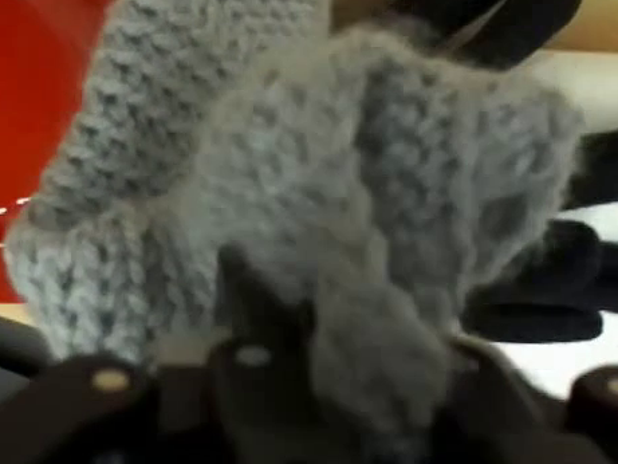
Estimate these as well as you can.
[request] Depth to the point at <216, 407>, please. In millimeters, please. Answer in a sentence.
[reply] From where the picture was taken, the point at <216, 407> is about 119 mm away.
[request] What distance separates the point at <338, 78> from the camera in millimeters? Tell me briefly.
[reply] The point at <338, 78> sits 136 mm from the camera.
[request] which one is more distant the point at <237, 110> or the point at <26, 180>
Answer in a sentence.
[reply] Between the point at <237, 110> and the point at <26, 180>, the object deeper in the scene is the point at <26, 180>.
[request] Guess how far the point at <467, 38> is from the lens. In millimeters, please. Answer in a sentence.
[reply] From the lens, the point at <467, 38> is about 321 mm away.
[request] What's the straight distance from the point at <314, 244> over to the point at <216, 407> in millimeters? Answer in a sentence.
[reply] As the crow flies, the point at <314, 244> to the point at <216, 407> is 29 mm.
[request] Estimate depth: the point at <295, 298>. In millimeters, please. Answer in a sentence.
[reply] The point at <295, 298> appears at a camera distance of 140 mm.
[request] How far is the point at <314, 244> from me, looking through this camera in millimeters? Answer in a sentence.
[reply] In camera coordinates, the point at <314, 244> has a depth of 137 mm.
